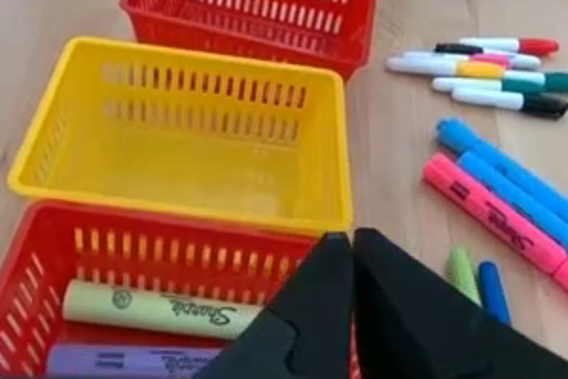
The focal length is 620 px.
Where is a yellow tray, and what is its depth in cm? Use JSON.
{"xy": [178, 133], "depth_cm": 37.0}
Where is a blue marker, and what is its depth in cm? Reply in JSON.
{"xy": [457, 135], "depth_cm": 39.4}
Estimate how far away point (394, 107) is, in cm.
42.7
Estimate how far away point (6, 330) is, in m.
0.23
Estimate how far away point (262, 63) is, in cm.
34.5
